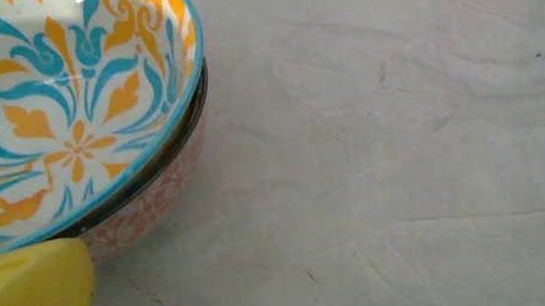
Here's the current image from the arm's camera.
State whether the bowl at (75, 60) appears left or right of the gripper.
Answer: left
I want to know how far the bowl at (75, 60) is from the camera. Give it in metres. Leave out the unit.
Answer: 0.195
